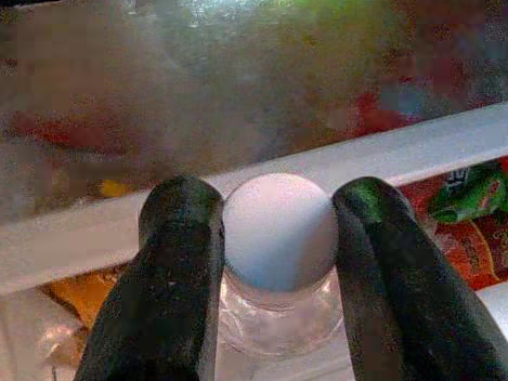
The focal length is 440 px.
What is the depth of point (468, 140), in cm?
28.1
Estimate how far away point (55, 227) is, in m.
0.23
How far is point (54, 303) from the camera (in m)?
0.34
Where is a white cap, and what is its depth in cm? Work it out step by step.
Pixel: (279, 218)
Endpoints: (280, 173), (280, 291)
Apparent size = 291 − 173 = 118 px
True size ≈ 2.6 cm
Depth = focal length × true size / apparent size = 440 × 2.6 / 118 = 9.7 cm
